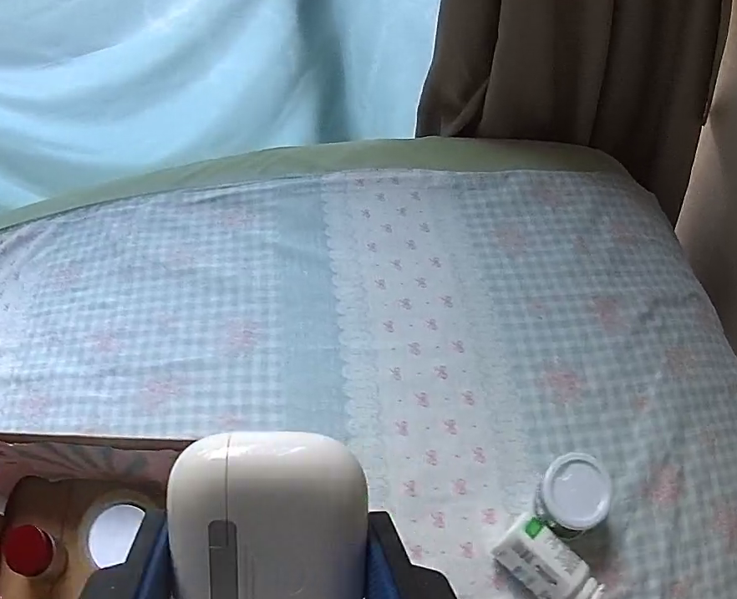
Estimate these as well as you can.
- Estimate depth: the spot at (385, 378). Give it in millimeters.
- It's roughly 523 mm from the lens.
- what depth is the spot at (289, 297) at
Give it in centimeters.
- 59.3 cm or so.
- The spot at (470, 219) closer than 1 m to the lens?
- Yep.
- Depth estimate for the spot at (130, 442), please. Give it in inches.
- The spot at (130, 442) sits about 15.0 in away.
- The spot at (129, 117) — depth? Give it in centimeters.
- About 90.4 cm.
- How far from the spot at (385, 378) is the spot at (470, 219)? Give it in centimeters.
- Roughly 26.4 cm in a straight line.
